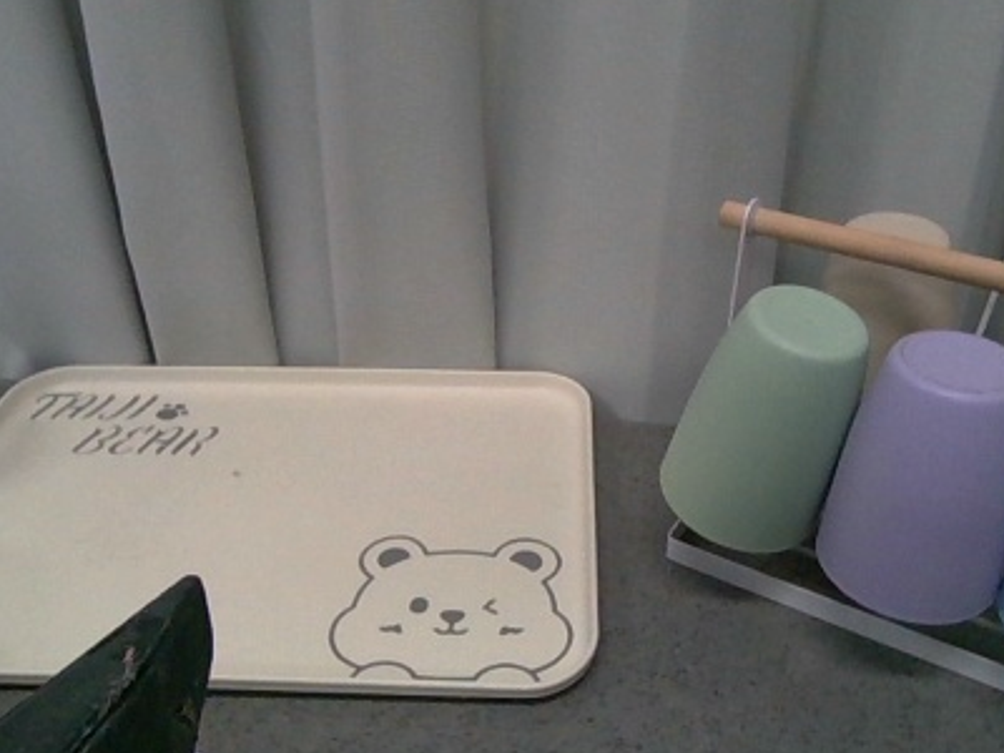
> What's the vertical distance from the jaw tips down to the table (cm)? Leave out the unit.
28.1
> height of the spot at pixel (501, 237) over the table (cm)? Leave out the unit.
11.4
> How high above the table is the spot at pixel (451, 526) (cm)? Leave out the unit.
0.0
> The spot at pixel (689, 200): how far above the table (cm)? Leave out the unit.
15.2
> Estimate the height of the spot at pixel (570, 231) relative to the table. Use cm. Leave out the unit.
12.5
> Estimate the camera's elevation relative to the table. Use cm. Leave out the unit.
35.2
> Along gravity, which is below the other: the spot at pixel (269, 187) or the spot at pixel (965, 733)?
spot at pixel (965, 733)
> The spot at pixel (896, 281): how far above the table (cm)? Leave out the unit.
14.5
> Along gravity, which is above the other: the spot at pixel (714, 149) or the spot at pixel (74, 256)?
spot at pixel (714, 149)
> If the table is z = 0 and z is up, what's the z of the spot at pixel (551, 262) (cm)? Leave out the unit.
10.2
